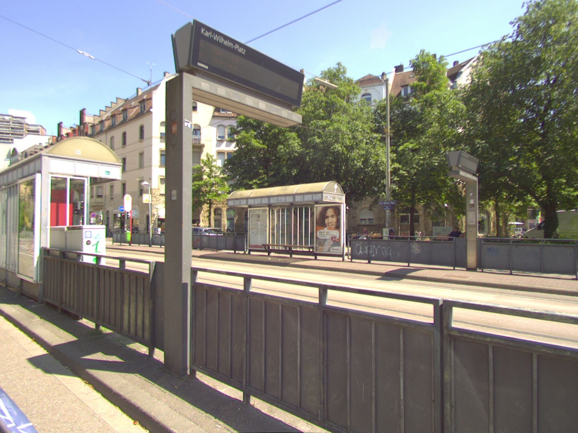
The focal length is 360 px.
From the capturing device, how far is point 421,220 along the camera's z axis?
133 feet

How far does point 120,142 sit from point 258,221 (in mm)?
41114

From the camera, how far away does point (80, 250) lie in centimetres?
510

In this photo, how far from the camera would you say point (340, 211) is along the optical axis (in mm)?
13474

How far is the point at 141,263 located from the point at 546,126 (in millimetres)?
19561

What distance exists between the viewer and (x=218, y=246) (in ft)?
60.4

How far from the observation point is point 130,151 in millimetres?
47380

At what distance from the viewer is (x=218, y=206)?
149 feet

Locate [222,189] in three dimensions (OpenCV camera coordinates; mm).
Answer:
(-7632, -2974, 41229)

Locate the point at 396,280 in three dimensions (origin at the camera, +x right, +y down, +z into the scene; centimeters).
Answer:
(290, 167, 980)

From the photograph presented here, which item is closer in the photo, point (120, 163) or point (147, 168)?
point (120, 163)

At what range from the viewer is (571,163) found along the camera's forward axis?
777 inches

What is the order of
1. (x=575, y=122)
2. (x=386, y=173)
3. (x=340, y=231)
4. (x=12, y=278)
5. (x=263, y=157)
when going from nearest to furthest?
(x=12, y=278) < (x=340, y=231) < (x=575, y=122) < (x=386, y=173) < (x=263, y=157)

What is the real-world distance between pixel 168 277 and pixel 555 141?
1741 centimetres

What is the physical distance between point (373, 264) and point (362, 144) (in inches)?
499

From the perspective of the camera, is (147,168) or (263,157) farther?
(147,168)

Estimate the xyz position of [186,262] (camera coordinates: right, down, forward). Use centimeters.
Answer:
(-431, 189, 1507)

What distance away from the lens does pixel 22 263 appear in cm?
662

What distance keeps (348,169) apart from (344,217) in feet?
34.0

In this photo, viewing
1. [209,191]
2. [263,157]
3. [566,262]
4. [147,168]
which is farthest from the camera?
[147,168]

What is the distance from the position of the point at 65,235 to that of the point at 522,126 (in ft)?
64.9

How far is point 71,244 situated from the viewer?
17.4 feet

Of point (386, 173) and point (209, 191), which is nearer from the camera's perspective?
point (386, 173)
